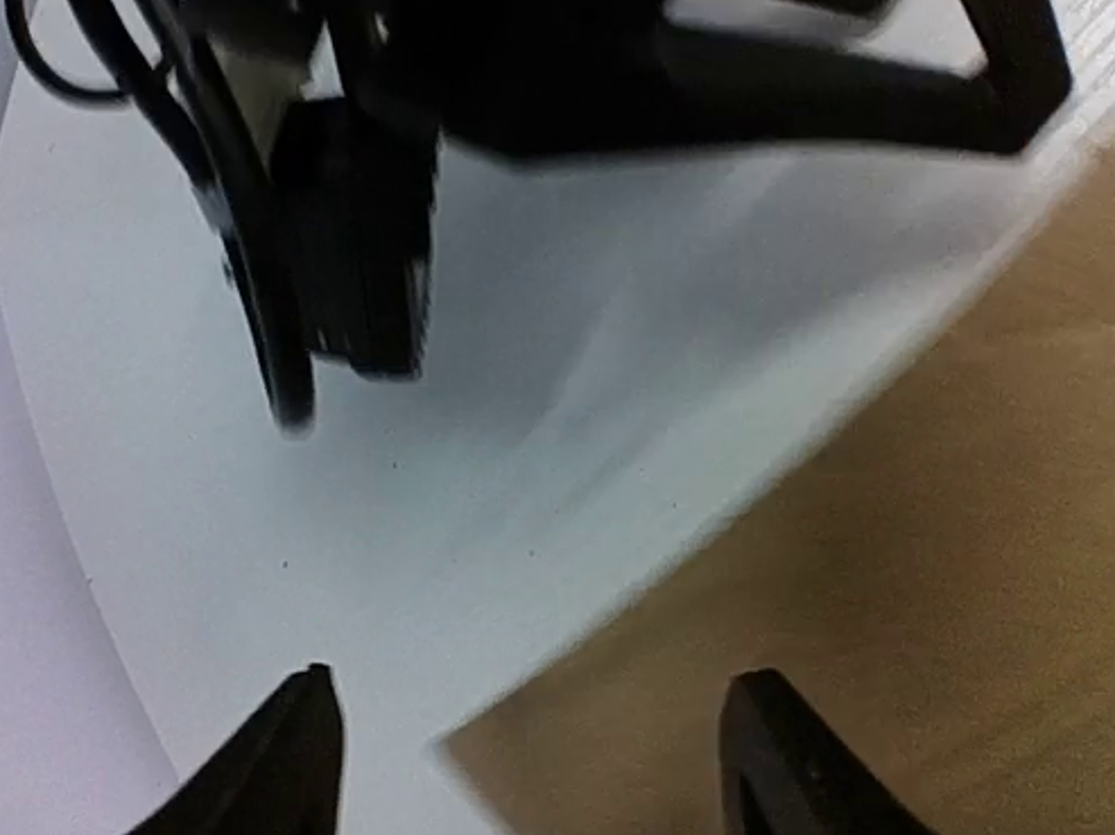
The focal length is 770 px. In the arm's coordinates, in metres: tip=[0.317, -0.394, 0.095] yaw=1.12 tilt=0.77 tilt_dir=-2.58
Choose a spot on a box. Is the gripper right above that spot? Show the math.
Box: pixel (921, 582)
Spot straight below the gripper: (785, 541)
Gap right in the image ≈ 0.031 m
Gap up in the image ≈ -0.005 m
Image right, in the arm's axes = (cos(yaw), sin(yaw)) = (cos(1.12), sin(1.12)) = (0.436, 0.900)
Image up, in the arm's axes = (-sin(yaw), cos(yaw)) = (-0.900, 0.436)
Move = gap right · image right + gap up · image up = 0.031 · (0.436, 0.900) + (-0.005) · (-0.900, 0.436) = (0.018, 0.026) m
New position = tip + move = (0.317, -0.394) + (0.018, 0.026) = (0.335, -0.368) m
Length of the move = √(0.018² + 0.026²) = 0.032 m
Lined up (within 0.02 m)? 0.032 ≥ 0.02, so no
